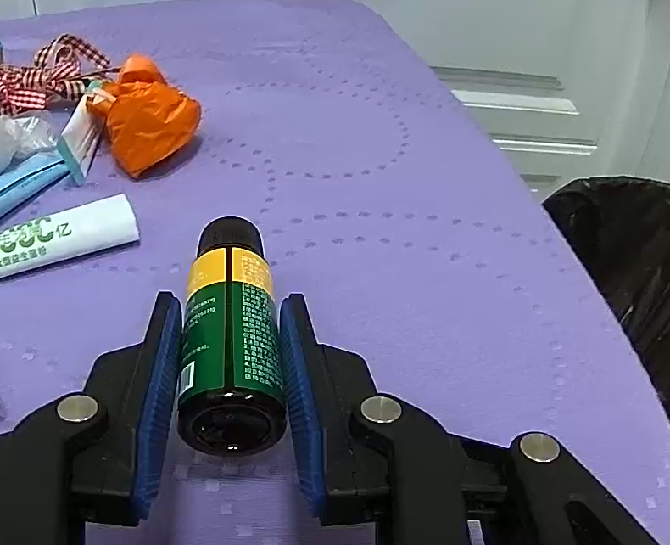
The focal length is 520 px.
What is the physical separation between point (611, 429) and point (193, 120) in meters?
0.197

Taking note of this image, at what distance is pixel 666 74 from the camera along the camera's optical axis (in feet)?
1.793

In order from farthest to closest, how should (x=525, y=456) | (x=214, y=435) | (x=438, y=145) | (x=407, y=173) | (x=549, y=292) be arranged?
(x=438, y=145) → (x=407, y=173) → (x=549, y=292) → (x=214, y=435) → (x=525, y=456)

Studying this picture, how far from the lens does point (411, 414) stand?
3.30 inches

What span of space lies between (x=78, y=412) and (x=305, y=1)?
437 mm

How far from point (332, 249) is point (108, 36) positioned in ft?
0.933

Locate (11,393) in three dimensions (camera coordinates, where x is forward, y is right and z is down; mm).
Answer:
(129, -91, 39)

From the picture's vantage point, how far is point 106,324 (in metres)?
0.153

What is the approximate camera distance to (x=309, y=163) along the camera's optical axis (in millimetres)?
224

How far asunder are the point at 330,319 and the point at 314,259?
1.08 inches

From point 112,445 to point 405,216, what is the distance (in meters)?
0.150

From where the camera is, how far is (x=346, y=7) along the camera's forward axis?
1.376 ft

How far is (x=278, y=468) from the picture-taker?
0.412 feet

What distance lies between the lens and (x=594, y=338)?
0.536 feet

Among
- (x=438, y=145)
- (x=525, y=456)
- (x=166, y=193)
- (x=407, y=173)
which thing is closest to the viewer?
(x=525, y=456)

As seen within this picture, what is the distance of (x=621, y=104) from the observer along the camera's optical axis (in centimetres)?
64.0

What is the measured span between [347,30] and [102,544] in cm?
36.9

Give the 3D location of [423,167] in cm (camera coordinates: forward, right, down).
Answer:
(22.8, 4.0, -4.5)

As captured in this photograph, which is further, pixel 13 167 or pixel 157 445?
pixel 13 167

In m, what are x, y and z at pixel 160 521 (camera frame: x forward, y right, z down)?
(0.111, -0.038, 0.062)

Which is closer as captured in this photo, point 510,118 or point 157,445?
point 157,445

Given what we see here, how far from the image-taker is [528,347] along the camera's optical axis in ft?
0.521

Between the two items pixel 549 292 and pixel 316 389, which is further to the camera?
pixel 549 292
